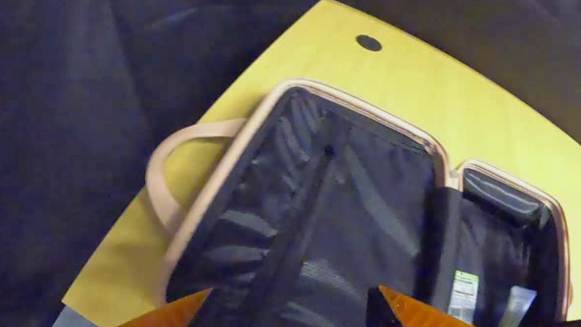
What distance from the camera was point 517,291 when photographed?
1.035 feet

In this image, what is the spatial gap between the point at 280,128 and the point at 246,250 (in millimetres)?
152

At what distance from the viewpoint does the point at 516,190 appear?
353 mm

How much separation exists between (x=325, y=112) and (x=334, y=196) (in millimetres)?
122

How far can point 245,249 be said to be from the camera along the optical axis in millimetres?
262

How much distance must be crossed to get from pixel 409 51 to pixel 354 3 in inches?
6.53

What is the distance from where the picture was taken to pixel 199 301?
0.125 meters

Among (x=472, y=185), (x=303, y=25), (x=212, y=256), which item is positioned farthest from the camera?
(x=303, y=25)

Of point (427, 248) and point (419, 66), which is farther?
point (419, 66)

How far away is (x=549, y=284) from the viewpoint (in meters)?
0.291

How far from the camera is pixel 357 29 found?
57.1 centimetres

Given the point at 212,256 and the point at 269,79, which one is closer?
the point at 212,256

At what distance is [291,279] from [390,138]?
0.732ft

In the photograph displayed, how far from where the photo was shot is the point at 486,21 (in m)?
0.449

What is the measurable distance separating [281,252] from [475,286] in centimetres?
25.1

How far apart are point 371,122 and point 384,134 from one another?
23mm

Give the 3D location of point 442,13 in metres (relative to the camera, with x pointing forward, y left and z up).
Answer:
(0.487, -0.291, 0.325)

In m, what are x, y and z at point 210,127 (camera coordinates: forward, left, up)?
(0.356, 0.094, 0.048)

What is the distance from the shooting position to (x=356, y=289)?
0.874ft

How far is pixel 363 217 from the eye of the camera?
31.4cm

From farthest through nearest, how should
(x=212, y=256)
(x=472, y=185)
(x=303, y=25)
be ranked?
(x=303, y=25)
(x=472, y=185)
(x=212, y=256)

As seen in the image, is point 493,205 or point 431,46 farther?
point 431,46

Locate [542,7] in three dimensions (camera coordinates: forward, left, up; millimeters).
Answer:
(351, -445, 309)
